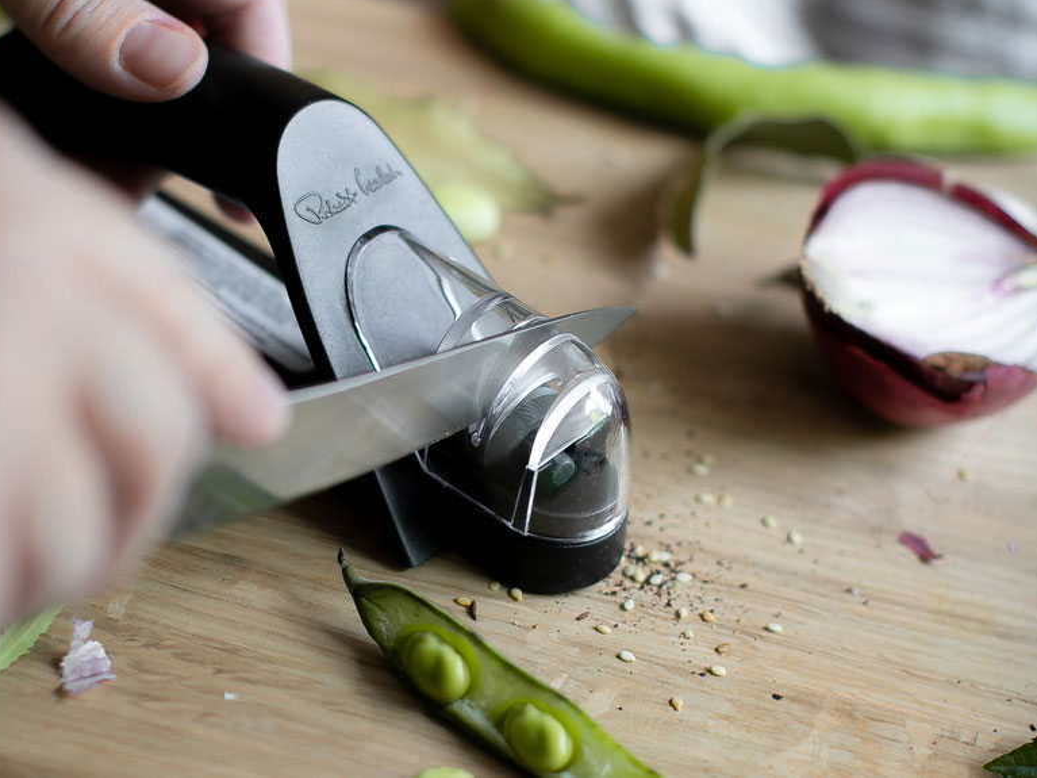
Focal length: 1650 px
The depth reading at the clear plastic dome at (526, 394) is 35.3 cm.
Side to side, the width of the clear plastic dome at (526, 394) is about 4.2 cm.
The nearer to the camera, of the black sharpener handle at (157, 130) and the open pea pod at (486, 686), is the open pea pod.
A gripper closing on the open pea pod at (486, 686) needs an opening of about 1.7 cm.
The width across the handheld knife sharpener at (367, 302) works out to 5.0 cm.
